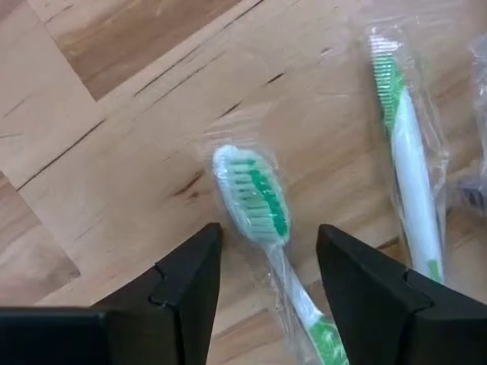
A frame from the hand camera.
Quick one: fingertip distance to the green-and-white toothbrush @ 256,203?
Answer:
14 millimetres
